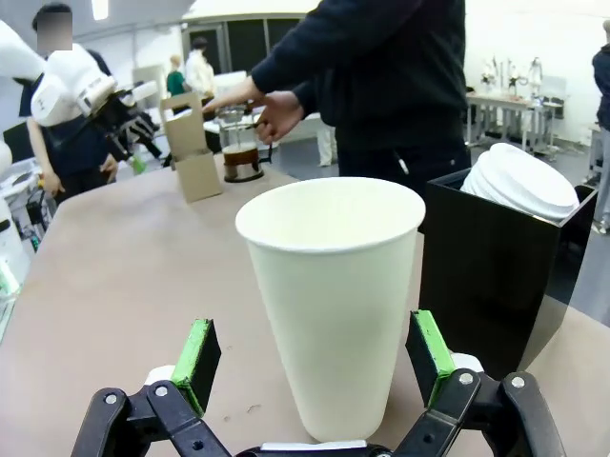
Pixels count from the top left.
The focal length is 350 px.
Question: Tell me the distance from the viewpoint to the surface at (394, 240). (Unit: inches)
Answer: 5.3 in

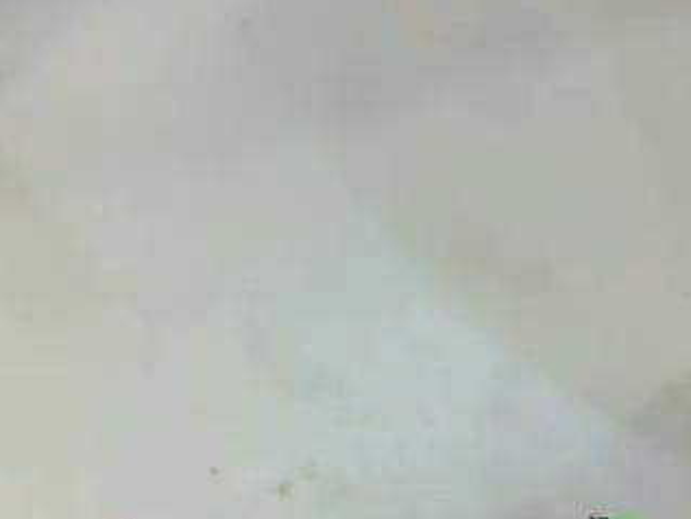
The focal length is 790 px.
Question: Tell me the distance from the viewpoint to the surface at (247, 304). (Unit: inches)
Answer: 11.6 in

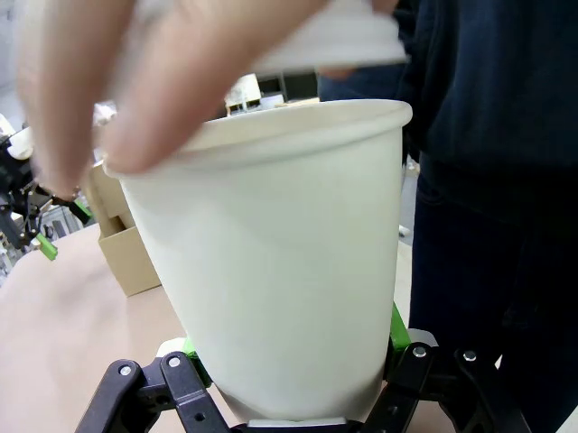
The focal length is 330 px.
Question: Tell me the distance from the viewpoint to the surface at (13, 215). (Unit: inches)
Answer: 13.2 in

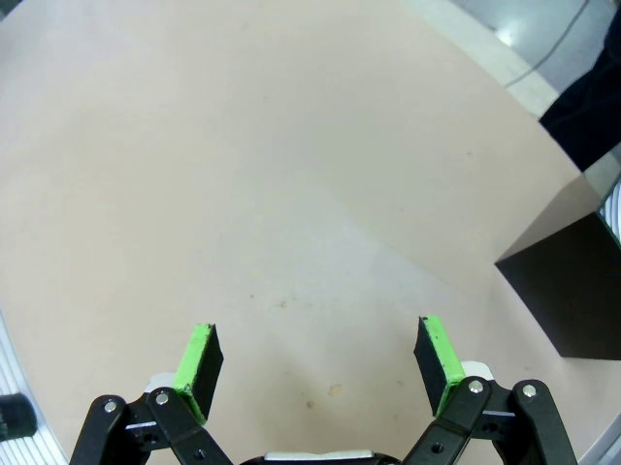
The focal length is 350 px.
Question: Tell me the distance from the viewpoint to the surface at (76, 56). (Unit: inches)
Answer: 15.0 in

